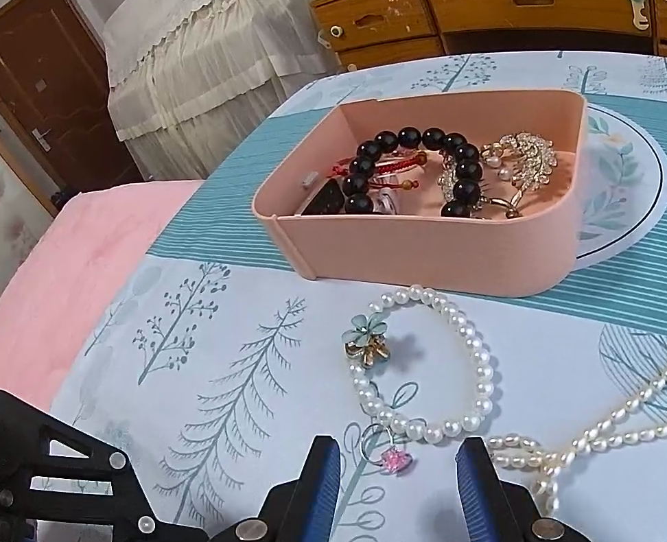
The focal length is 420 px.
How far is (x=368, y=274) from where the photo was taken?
221 mm

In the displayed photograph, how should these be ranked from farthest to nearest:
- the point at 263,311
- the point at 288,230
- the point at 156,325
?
the point at 156,325 > the point at 263,311 > the point at 288,230

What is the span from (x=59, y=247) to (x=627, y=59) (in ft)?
5.111

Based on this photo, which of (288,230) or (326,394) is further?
(288,230)

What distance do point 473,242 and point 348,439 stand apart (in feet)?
0.320

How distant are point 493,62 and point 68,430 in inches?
18.32

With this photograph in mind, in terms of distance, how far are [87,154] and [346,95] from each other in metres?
3.077

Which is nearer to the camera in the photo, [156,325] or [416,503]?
[416,503]

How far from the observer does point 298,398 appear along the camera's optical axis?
195mm

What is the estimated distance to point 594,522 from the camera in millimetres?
100

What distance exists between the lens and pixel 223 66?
1256 mm

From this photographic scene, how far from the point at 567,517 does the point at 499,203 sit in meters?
0.162

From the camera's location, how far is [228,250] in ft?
1.063

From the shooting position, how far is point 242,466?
182mm

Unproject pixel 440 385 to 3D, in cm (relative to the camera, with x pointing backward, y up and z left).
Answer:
(-16.5, -4.7, -4.4)

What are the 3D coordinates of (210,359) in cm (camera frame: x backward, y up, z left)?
(-24.5, -5.1, 7.6)

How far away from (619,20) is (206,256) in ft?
2.810

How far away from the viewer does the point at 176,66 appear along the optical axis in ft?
4.624

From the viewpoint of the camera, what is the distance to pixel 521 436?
135 mm

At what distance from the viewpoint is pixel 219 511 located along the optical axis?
169 mm

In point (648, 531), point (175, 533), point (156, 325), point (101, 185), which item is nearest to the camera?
point (648, 531)

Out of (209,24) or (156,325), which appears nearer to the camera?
(156,325)

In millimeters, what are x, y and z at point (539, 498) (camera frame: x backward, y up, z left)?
(-114, -75, -68)
